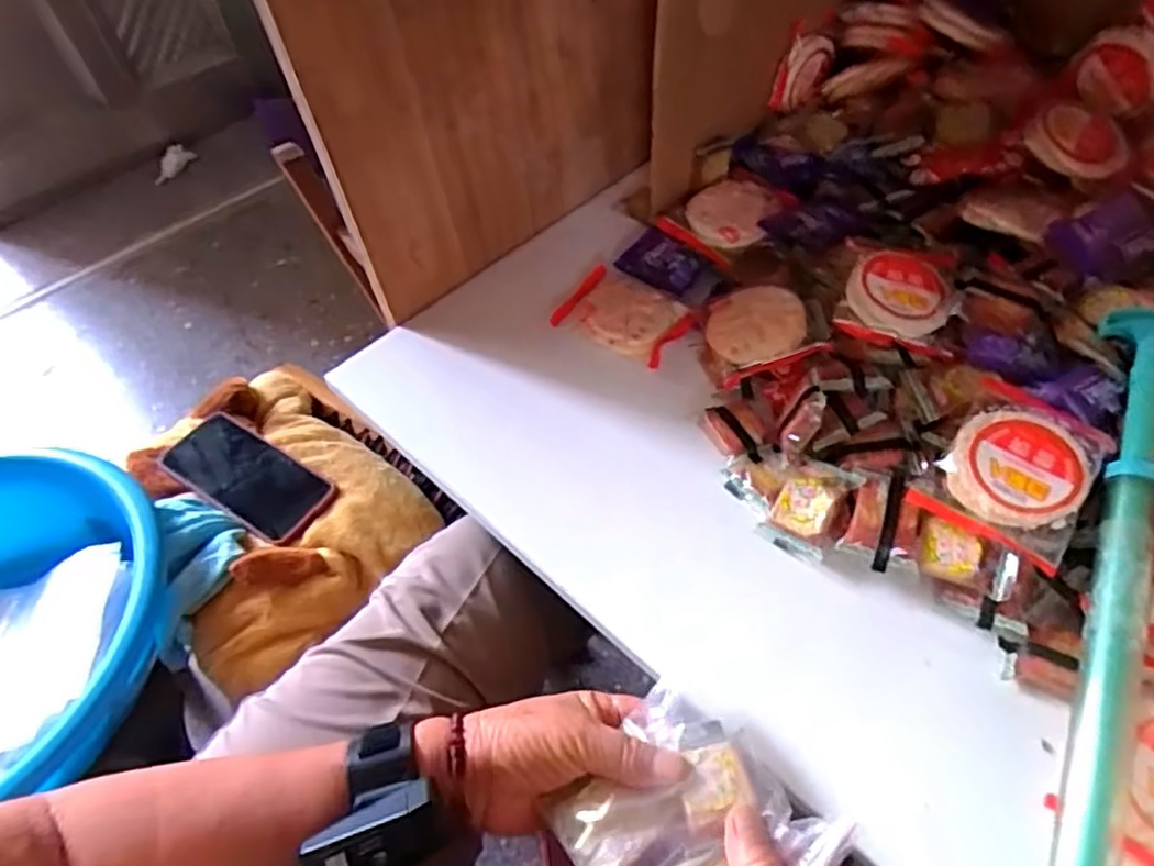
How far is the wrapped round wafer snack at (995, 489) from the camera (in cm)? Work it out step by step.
Edge pixels: (910, 481), (1062, 559)
Actual size across the view: about 11.1 cm
Size in pixels = sqrt((1062 - 910)^2 + (559 - 481)^2) = 171 px
Focal length: about 720 px
Depth = focal length * actual size / size in pixels = 720 * 11.1 / 171 = 46.7 cm
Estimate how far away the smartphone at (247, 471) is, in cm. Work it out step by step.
Edge pixels: (186, 435), (312, 522)
Actual size across the view: about 14.2 cm
Size in pixels = sqrt((312 - 186)^2 + (522 - 435)^2) = 153 px
Depth = focal length * actual size / size in pixels = 720 * 14.2 / 153 = 66.8 cm
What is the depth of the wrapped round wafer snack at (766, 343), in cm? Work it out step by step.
Edge pixels: (702, 357), (821, 308)
Actual size across the view: about 10.8 cm
Size in pixels = sqrt((821 - 702)^2 + (357 - 308)^2) = 129 px
Depth = focal length * actual size / size in pixels = 720 * 10.8 / 129 = 60.3 cm
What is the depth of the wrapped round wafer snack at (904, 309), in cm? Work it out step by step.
Edge pixels: (844, 286), (958, 313)
Actual size across the view: about 9.2 cm
Size in pixels = sqrt((958 - 844)^2 + (313 - 286)^2) = 117 px
Depth = focal length * actual size / size in pixels = 720 * 9.2 / 117 = 56.6 cm
